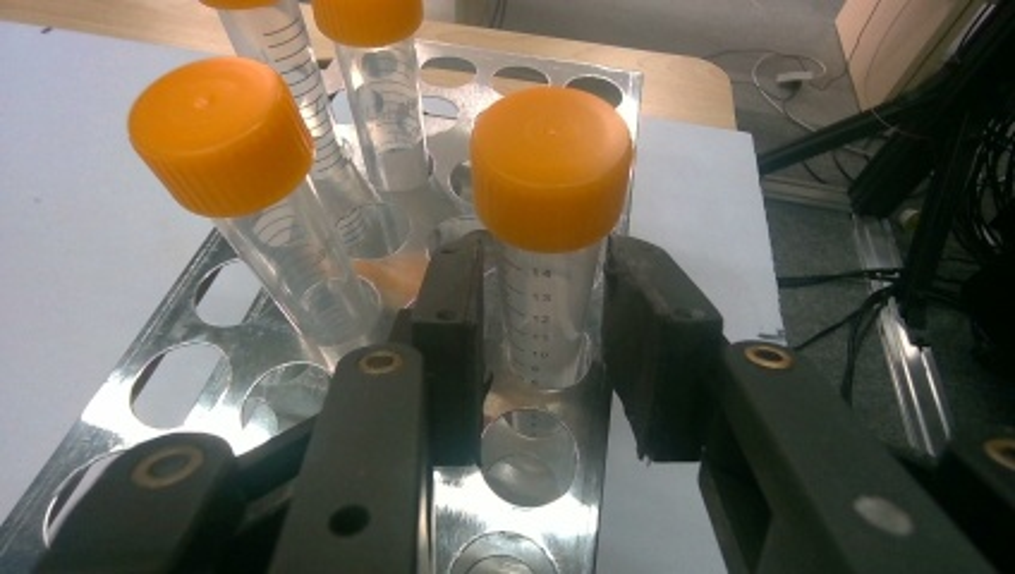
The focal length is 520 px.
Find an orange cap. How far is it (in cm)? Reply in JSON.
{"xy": [221, 137], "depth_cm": 6.4}
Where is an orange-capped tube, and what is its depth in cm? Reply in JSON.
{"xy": [551, 149], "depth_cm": 6.4}
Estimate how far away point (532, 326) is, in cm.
7.7
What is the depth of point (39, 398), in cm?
17.5
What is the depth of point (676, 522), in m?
0.165
